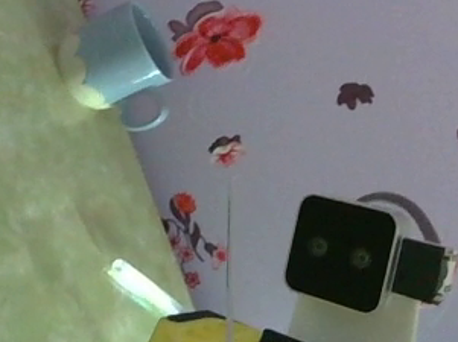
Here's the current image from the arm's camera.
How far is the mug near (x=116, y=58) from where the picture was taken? ~58.0 cm
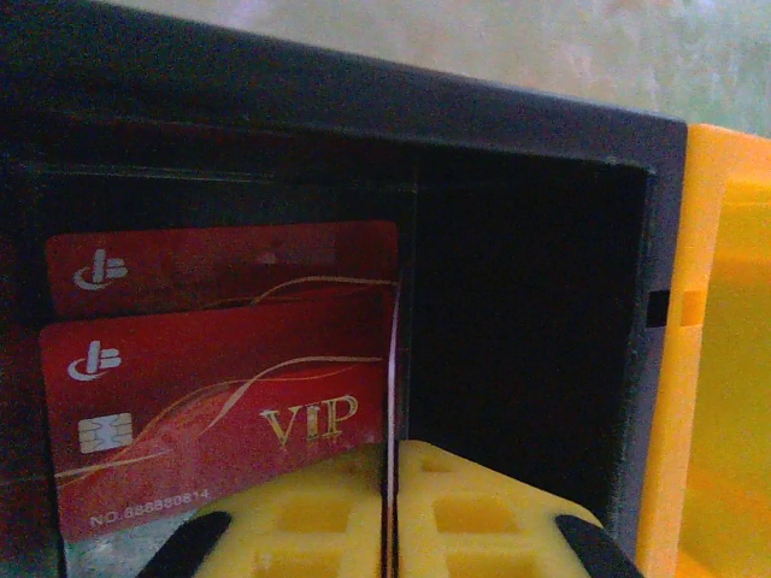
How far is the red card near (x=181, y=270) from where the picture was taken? ~11.5 cm
